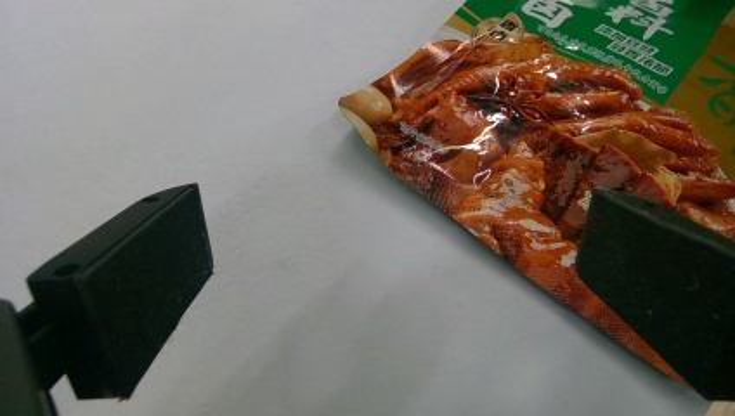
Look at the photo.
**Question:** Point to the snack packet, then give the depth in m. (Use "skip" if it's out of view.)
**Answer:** (555, 130), 0.152 m

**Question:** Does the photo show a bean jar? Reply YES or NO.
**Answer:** NO

